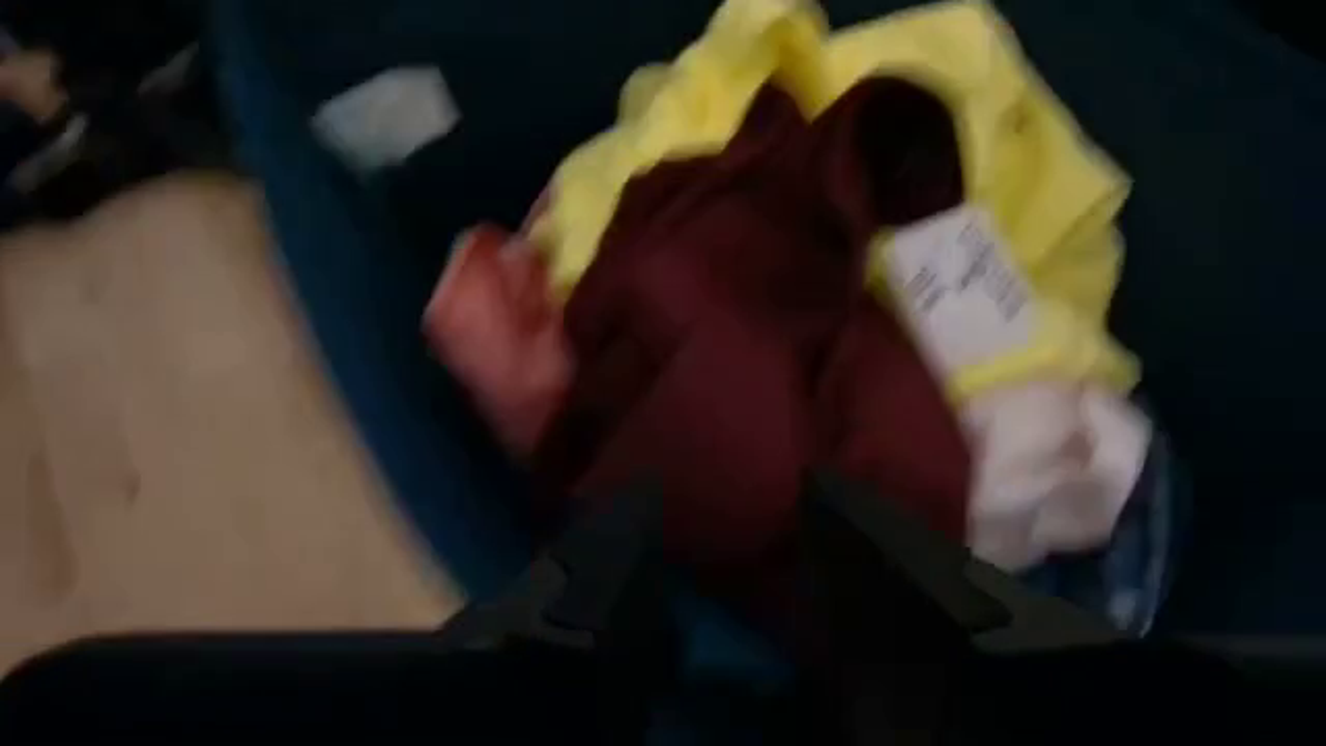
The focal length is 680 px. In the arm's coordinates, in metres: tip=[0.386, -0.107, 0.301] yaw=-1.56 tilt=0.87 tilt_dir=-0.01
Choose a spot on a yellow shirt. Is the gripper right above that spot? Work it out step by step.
Yellow shirt: pixel (1047, 185)
Where the gripper would land: (676, 676)
Error right in the picture ≈ 0.145 m
Error up in the picture ≈ 0.165 m
Picture right, in the arm's axes = (cos(yaw), sin(yaw)) = (cos(-1.56), sin(-1.56)) = (0.011, -1.000)
Picture up, in the arm's axes = (-sin(yaw), cos(yaw)) = (1.000, 0.011)
Move = error right · picture right + error up · picture up = 0.145 · (0.011, -1.000) + 0.165 · (1.000, 0.011) = (0.167, -0.143) m
Target = tip + move = (0.386, -0.107) + (0.167, -0.143) = (0.553, -0.250) m
Distance to move = √(0.167² + (-0.143)²) = 0.220 m
Lined up (within 0.02 m)? 0.220 ≥ 0.02, so no
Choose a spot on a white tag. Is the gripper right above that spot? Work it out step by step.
White tag: pixel (394, 112)
Where the gripper would land: (676, 676)
Error right in the picture ≈ -0.126 m
Error up in the picture ≈ 0.199 m
Picture right, in the arm's axes = (cos(yaw), sin(yaw)) = (cos(-1.56), sin(-1.56)) = (0.011, -1.000)
Picture up, in the arm's axes = (-sin(yaw), cos(yaw)) = (1.000, 0.011)
Move = error right · picture right + error up · picture up = -0.126 · (0.011, -1.000) + 0.199 · (1.000, 0.011) = (0.198, 0.128) m
Target = tip + move = (0.386, -0.107) + (0.198, 0.128) = (0.584, 0.021) m
Distance to move = √(0.198² + 0.128²) = 0.236 m
Lined up (within 0.02 m)? 0.236 ≥ 0.02, so no
